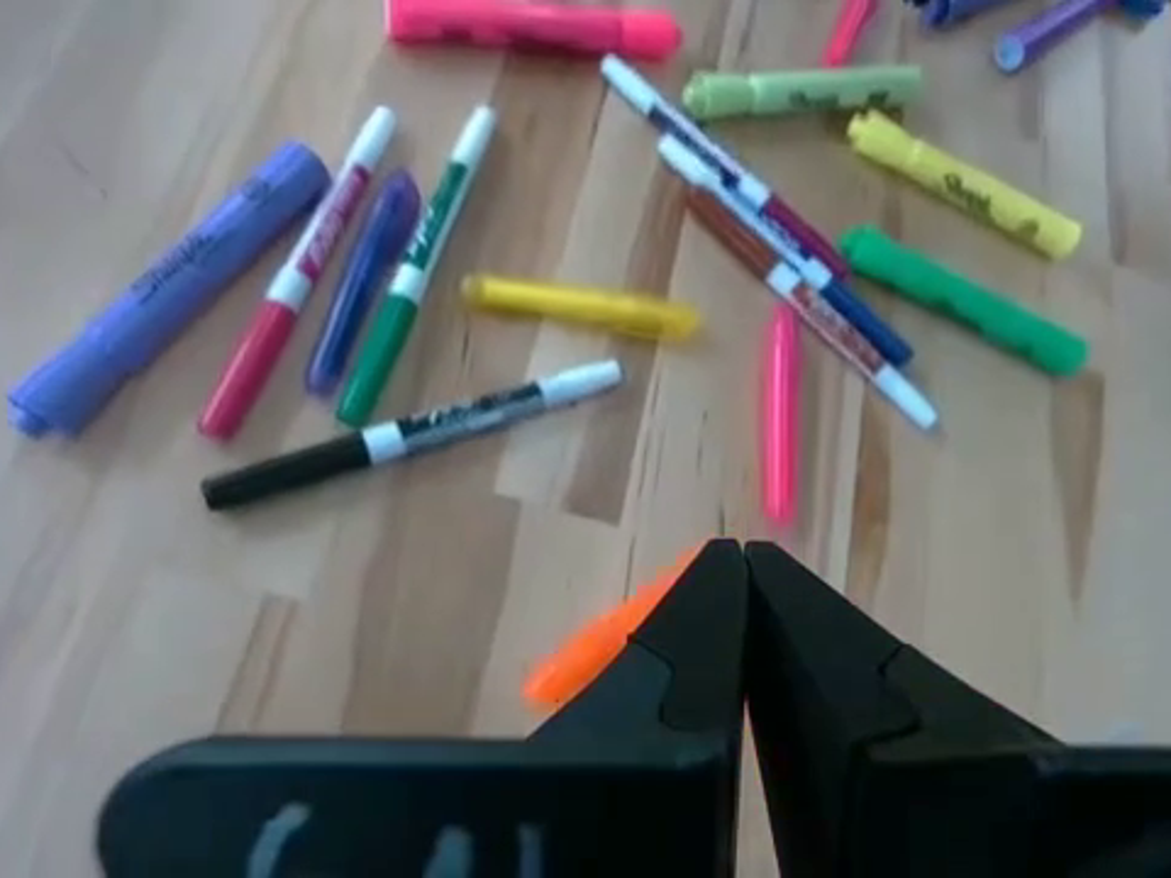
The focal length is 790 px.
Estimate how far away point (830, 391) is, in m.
0.319
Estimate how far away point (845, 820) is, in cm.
6.4
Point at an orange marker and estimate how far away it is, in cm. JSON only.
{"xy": [559, 671], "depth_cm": 24.6}
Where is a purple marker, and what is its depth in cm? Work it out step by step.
Location: (59, 398)
Opposite edges: (22, 433), (313, 154)
Apparent size = sqrt((313 - 22)^2 + (433 - 154)^2) = 403 px
Actual size: about 12.1 cm
Depth = focal length * actual size / apparent size = 790 * 12.1 / 403 = 23.7 cm
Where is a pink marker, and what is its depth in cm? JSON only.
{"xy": [267, 332], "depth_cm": 24.8}
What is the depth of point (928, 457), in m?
0.324
